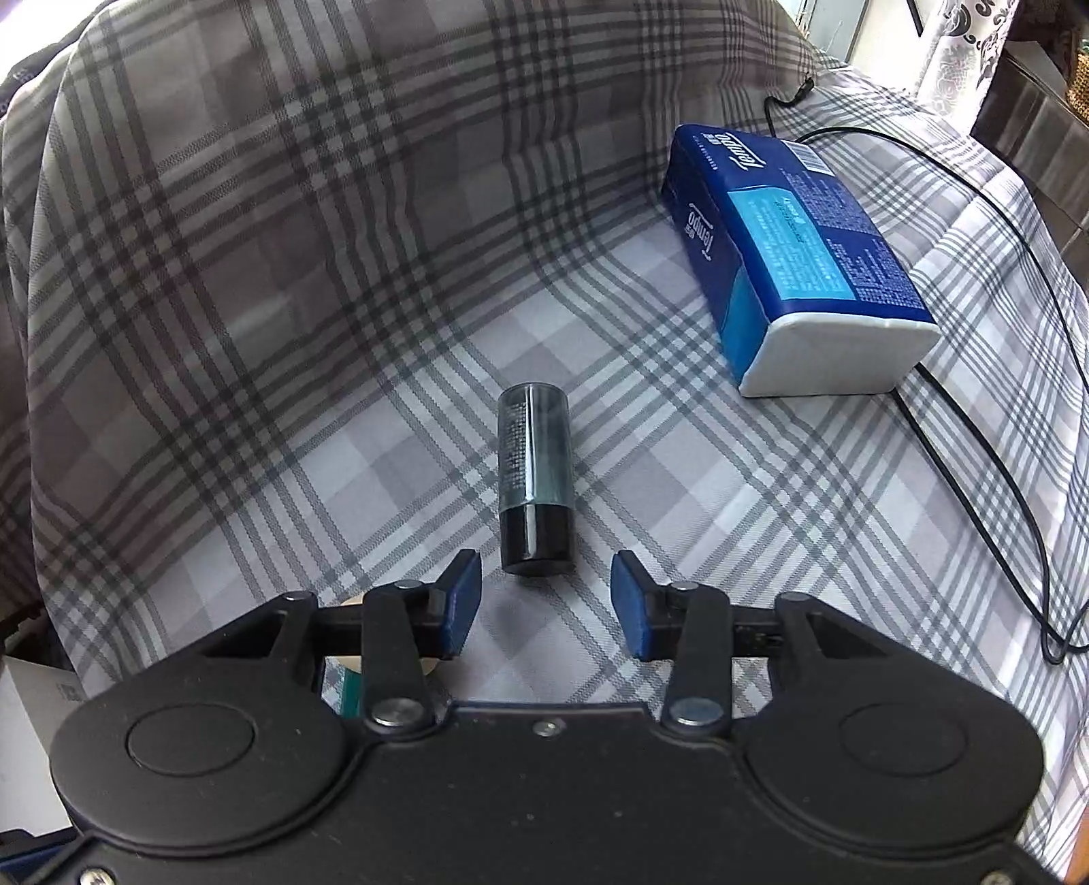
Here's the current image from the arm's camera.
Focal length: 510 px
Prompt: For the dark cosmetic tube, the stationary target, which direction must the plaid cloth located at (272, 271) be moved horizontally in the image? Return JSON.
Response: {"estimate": "right"}

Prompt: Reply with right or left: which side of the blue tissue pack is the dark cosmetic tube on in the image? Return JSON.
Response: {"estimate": "left"}

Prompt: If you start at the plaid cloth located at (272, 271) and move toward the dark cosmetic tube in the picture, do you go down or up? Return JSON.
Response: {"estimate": "down"}

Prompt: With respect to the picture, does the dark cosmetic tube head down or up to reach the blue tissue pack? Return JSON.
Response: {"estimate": "up"}

